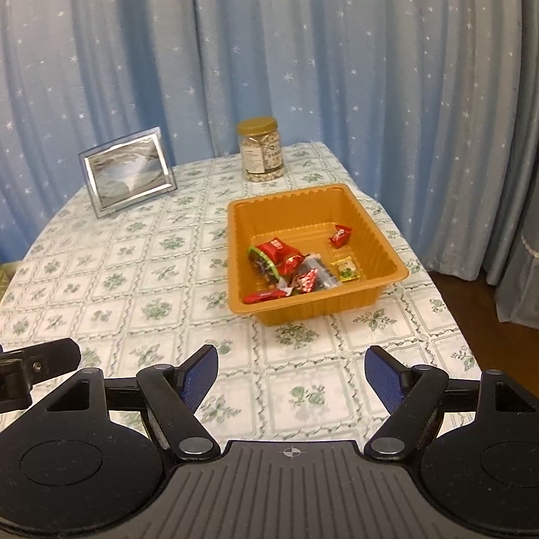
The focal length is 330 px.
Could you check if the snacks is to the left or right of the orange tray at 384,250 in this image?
left
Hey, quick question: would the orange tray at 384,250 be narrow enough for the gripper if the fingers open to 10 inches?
yep
